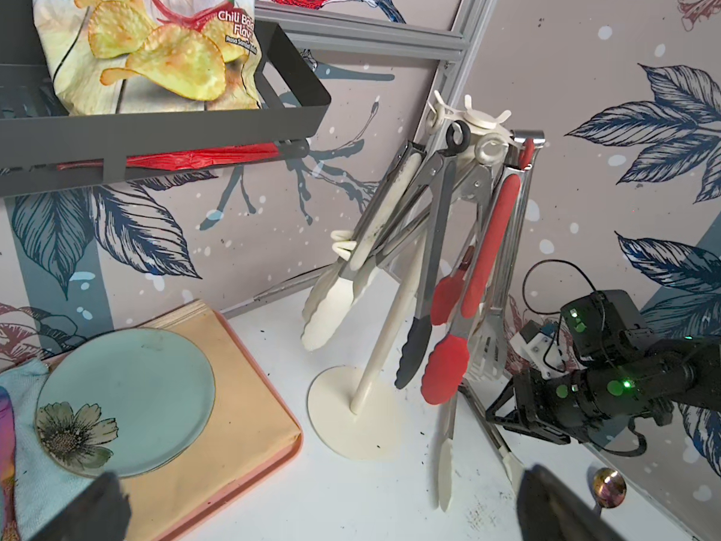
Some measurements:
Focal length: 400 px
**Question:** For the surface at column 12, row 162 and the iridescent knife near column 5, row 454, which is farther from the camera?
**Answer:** iridescent knife near column 5, row 454

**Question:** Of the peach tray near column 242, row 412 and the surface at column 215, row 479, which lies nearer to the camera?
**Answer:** surface at column 215, row 479

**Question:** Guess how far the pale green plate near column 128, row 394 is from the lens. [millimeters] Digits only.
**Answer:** 480

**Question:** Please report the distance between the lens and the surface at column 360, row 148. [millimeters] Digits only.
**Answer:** 751

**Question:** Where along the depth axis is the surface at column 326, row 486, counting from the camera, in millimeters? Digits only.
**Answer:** 494

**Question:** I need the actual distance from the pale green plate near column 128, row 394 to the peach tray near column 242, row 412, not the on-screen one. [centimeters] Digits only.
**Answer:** 14

